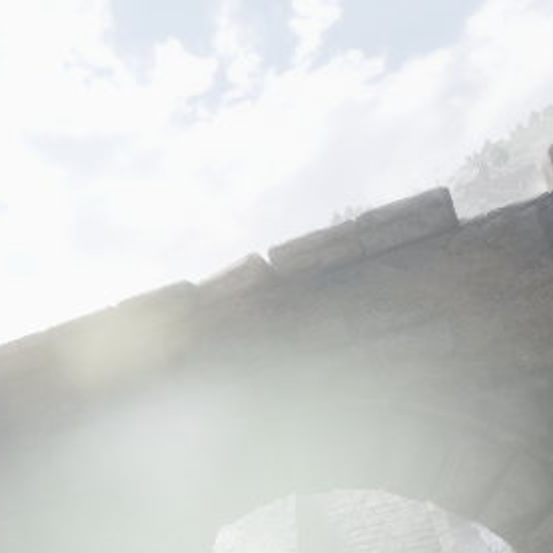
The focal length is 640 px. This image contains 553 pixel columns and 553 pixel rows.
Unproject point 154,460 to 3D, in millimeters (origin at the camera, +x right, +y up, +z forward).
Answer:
(-1064, -1622, 5355)

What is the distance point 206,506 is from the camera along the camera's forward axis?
5.25m

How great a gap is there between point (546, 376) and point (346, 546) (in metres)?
13.7

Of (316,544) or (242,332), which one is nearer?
(242,332)

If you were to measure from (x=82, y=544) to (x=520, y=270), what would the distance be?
166 inches

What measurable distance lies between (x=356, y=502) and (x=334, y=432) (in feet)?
48.6

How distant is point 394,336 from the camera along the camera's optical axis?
210 inches

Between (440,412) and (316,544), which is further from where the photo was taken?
(316,544)

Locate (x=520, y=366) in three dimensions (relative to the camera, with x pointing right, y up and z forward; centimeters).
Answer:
(174, -73, 522)

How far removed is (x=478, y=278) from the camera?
5.33m

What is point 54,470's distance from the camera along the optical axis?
5420 millimetres

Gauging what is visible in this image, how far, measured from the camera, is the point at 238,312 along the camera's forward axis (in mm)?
5452

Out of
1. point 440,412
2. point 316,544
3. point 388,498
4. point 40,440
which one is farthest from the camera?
point 388,498

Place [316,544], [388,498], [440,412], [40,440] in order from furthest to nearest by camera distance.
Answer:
[388,498]
[316,544]
[40,440]
[440,412]

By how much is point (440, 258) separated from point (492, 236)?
1.25ft

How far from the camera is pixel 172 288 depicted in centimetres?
548

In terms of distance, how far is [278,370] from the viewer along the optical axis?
5369 mm

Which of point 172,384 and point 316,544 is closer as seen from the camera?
point 172,384

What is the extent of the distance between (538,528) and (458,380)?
1.22 metres

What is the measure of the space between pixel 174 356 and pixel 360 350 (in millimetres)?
1527

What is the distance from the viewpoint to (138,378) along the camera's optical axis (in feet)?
17.9

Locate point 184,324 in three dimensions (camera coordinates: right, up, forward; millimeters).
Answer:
(-808, -432, 5479)

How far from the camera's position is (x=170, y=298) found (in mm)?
5471
